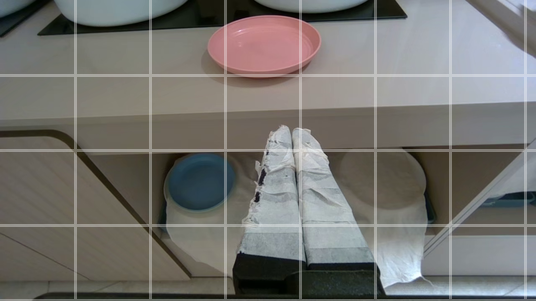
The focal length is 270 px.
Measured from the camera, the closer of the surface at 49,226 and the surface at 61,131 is the surface at 61,131.
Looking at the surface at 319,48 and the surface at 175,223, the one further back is the surface at 175,223.
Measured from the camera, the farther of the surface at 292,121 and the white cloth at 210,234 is the white cloth at 210,234.
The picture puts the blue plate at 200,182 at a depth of 830mm.
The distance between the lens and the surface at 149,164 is 747mm.
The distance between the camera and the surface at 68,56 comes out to 535mm.
